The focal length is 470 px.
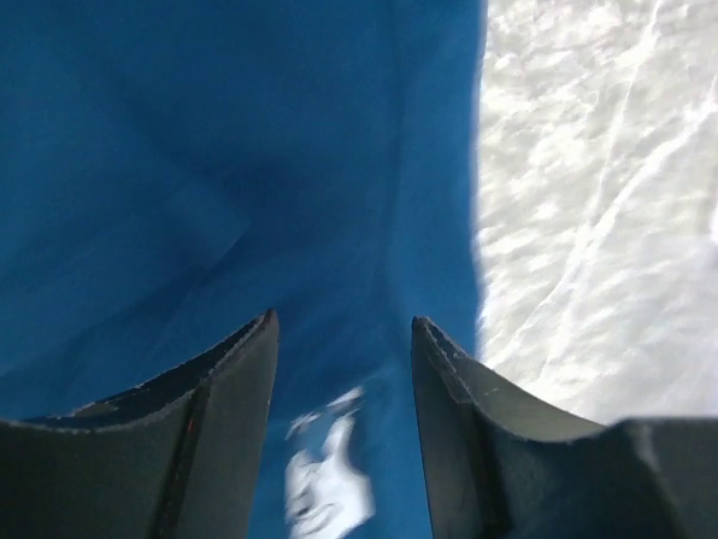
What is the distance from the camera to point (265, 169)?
17.4cm

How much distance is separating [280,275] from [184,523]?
0.123 metres

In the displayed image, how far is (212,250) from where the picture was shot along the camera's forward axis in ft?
0.565

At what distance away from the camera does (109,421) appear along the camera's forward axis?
0.065m

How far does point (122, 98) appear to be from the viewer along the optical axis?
143mm

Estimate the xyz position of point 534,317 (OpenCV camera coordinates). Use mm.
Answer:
(121, 33, 324)

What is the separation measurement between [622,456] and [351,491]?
0.264m

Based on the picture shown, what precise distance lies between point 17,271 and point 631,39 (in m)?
0.343

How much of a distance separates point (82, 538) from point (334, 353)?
0.166m

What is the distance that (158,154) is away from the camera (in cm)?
15.3

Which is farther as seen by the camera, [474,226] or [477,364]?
[474,226]

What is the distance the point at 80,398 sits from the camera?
0.163 meters

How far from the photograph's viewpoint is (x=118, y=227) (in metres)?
0.151

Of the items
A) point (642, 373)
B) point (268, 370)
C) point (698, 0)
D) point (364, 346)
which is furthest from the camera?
point (642, 373)

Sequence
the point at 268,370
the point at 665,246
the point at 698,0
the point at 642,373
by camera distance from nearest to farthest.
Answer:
the point at 268,370 → the point at 698,0 → the point at 665,246 → the point at 642,373

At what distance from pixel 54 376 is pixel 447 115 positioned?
184 mm

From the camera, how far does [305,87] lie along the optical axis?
0.568 feet

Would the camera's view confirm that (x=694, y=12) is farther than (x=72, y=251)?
Yes

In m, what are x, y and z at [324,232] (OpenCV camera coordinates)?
(-0.014, -0.015, 0.196)

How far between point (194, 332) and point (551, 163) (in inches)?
8.82

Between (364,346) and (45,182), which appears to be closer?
(45,182)

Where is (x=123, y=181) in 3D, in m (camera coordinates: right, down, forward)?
(-0.075, -0.028, 0.149)

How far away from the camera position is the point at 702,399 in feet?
1.974
